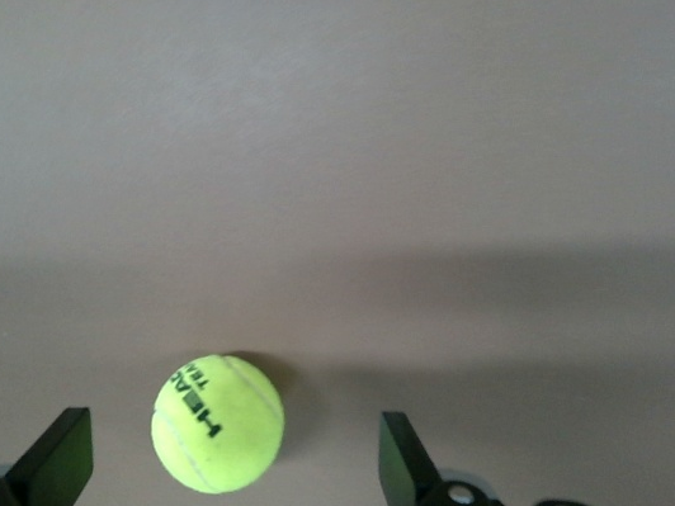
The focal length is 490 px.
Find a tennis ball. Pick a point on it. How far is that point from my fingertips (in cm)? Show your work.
Where the fingertips would meet: at (239, 423), depth ≈ 16.4 cm
Tennis ball: at (216, 425), depth ≈ 23.9 cm
Ahead = object depth - fingertip depth = 23.9 - 16.4 = 7.5 cm
Right of the fingertips ≈ -1.6 cm
Down from the fingertips ≈ 2.9 cm
Straight-line distance = √(ahead² + right² + down²) = √(7.5² + (-1.6)² + 2.9²) = 8.2 cm
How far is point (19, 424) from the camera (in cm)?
31.9
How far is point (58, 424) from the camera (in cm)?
13.6
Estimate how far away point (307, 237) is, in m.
0.27
